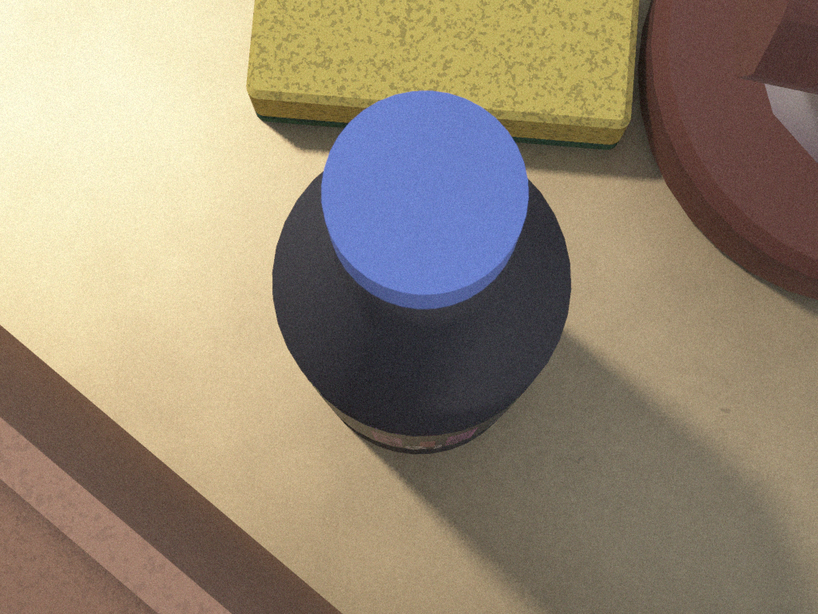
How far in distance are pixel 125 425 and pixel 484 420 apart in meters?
0.154

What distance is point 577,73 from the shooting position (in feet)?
1.470

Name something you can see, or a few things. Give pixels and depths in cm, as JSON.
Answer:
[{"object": "bottle", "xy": [422, 274], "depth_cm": 23.8}]

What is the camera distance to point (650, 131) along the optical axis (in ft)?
1.526

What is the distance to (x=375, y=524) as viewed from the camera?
46.3cm

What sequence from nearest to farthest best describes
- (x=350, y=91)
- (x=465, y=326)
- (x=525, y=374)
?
1. (x=465, y=326)
2. (x=525, y=374)
3. (x=350, y=91)

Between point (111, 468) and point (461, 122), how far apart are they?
14.8 centimetres

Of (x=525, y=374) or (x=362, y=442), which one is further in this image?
(x=362, y=442)

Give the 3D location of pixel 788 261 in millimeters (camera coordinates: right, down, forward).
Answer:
(100, -12, 439)

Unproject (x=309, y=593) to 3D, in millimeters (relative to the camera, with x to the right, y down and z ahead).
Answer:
(-26, 76, 439)

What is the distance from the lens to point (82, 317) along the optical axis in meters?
0.470

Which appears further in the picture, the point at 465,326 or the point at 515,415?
the point at 515,415

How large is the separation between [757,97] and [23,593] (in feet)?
0.791

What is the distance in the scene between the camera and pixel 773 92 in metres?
0.435

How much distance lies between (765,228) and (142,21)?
0.614 ft

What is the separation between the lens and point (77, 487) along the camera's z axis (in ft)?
0.968

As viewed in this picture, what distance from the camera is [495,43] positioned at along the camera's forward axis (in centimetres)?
44.9

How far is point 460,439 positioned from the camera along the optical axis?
1.327 feet
